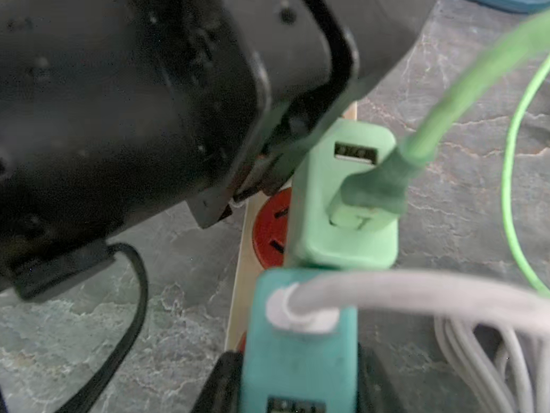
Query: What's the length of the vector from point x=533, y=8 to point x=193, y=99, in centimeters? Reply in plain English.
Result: Going straight from point x=533, y=8 to point x=193, y=99 covers 23.2 cm.
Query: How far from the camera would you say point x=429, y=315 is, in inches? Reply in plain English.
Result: In camera coordinates, point x=429, y=315 has a depth of 6.2 in.
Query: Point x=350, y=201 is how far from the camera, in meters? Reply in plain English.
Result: From where the picture was taken, point x=350, y=201 is about 0.077 m away.
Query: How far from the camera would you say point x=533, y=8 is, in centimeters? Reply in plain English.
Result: Along the camera's viewing axis, point x=533, y=8 is 19.7 cm out.
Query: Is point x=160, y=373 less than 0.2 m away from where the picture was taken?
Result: Yes
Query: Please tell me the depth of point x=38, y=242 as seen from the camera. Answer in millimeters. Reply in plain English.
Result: In this image, the depth of point x=38, y=242 is roughly 73 mm.
